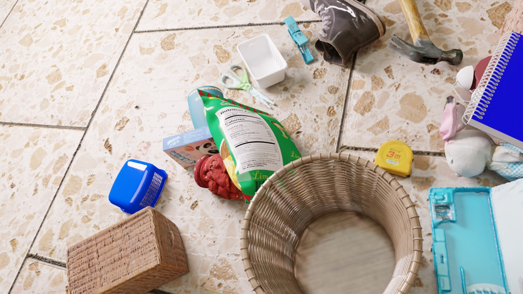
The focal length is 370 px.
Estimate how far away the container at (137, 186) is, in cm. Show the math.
Edge pixels: (150, 163), (126, 212)
Physical size ≈ 11.9 cm
Size in the image = √((150 − 126)² + (212 − 163)²) = 55 px
Distance from the camera = focal length × physical size / size in the image = 370 × 11.9 / 55 = 80.1 cm
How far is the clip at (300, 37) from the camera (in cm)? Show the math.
Edge pixels: (287, 17), (312, 61)
Physical size ≈ 11.5 cm
Size in the image = √((312 − 287)² + (61 − 17)²) = 51 px
Distance from the camera = focal length × physical size / size in the image = 370 × 11.5 / 51 = 83.4 cm
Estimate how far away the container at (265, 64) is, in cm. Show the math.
Edge pixels: (252, 37), (275, 84)
Physical size ≈ 11.8 cm
Size in the image = √((275 − 252)² + (84 − 37)²) = 52 px
Distance from the camera = focal length × physical size / size in the image = 370 × 11.8 / 52 = 84.0 cm
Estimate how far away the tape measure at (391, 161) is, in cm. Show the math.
Edge pixels: (377, 152), (412, 161)
Physical size ≈ 6.5 cm
Size in the image = √((412 − 377)² + (161 − 152)²) = 36 px
Distance from the camera = focal length × physical size / size in the image = 370 × 6.5 / 36 = 66.8 cm
